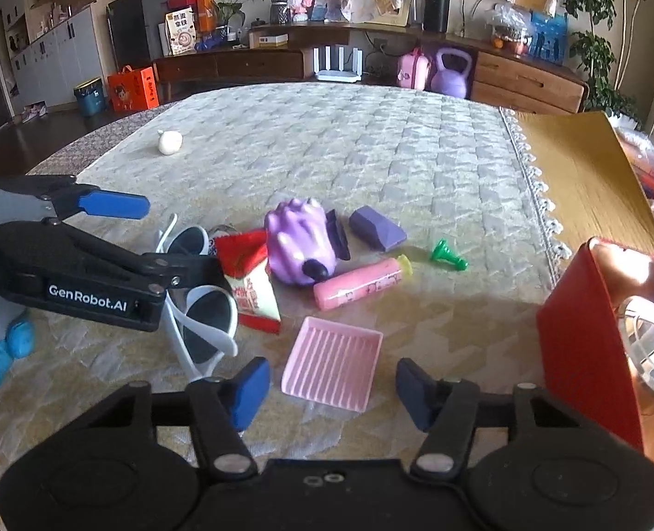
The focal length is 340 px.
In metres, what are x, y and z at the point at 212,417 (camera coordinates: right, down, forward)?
(-0.026, 0.034, 0.070)

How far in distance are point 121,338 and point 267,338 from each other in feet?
0.310

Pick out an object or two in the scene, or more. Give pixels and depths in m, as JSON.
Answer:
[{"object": "pink tube", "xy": [360, 284], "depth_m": 0.195}, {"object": "table", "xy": [388, 164], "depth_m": 0.317}, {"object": "pink tray", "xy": [330, 368], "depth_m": 0.167}, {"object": "red box", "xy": [582, 334], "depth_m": 0.131}, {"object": "purple toy", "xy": [298, 242], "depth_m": 0.183}]

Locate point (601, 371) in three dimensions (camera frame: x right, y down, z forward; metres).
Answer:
(0.119, 0.044, 0.109)

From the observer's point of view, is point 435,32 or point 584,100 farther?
point 435,32

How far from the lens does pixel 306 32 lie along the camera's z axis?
4.980 ft

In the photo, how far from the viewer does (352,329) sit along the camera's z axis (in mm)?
177

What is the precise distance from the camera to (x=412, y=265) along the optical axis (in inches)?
8.67

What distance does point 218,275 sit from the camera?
16.9 cm

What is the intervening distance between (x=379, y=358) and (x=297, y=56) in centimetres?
178.2

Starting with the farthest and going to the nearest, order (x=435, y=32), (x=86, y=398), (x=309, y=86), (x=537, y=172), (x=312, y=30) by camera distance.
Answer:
(x=312, y=30) > (x=435, y=32) > (x=309, y=86) > (x=537, y=172) > (x=86, y=398)

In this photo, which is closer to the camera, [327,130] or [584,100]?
[327,130]

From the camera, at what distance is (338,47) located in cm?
155.4

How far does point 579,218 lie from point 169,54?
2.432 meters

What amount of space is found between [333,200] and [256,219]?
63 mm

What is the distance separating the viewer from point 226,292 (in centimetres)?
16.3

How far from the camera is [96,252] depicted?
0.128 meters

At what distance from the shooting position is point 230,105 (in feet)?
1.498
